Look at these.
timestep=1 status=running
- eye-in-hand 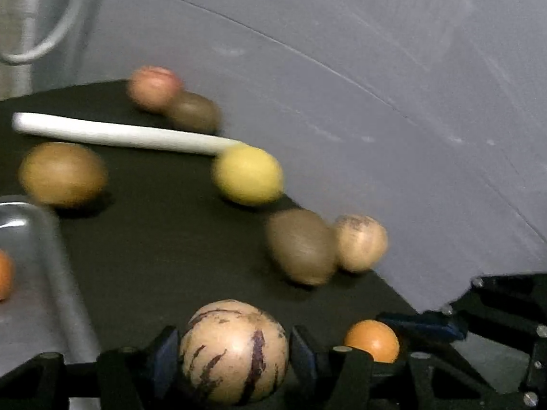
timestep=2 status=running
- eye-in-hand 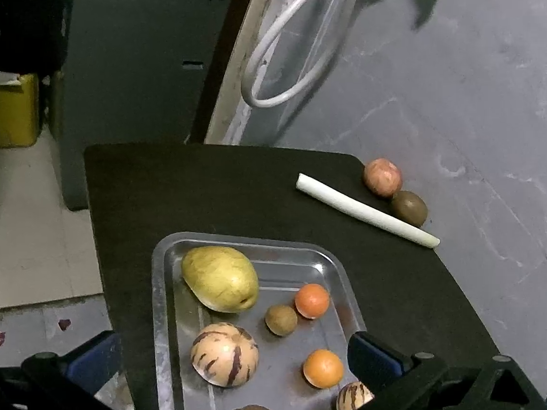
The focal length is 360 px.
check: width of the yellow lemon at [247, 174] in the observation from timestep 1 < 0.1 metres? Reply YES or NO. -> YES
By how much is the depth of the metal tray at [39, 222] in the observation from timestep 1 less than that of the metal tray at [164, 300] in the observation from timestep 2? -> 0.061 metres
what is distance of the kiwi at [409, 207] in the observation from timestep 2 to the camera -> 0.501 metres
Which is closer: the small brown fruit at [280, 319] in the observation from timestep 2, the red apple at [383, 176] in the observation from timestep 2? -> the small brown fruit
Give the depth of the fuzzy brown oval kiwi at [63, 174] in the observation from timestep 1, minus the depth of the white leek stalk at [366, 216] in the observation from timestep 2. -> -0.238 metres
